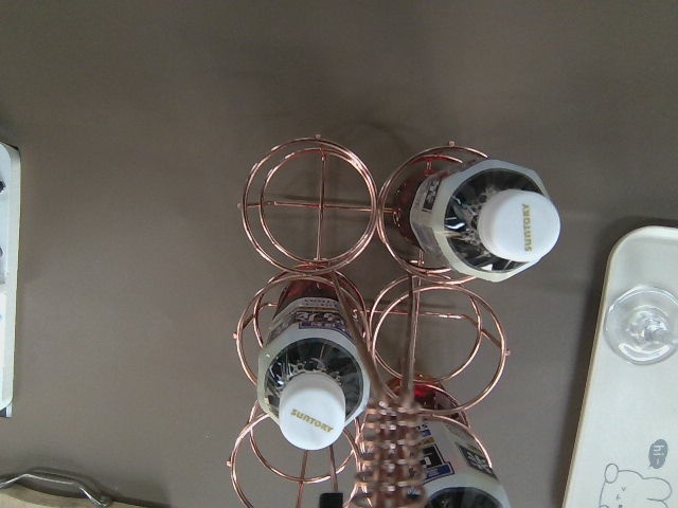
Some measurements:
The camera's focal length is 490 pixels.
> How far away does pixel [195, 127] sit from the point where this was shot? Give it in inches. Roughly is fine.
17 inches
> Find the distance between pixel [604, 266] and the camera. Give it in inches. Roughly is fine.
17 inches
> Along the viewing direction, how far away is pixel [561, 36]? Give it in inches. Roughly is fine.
16 inches
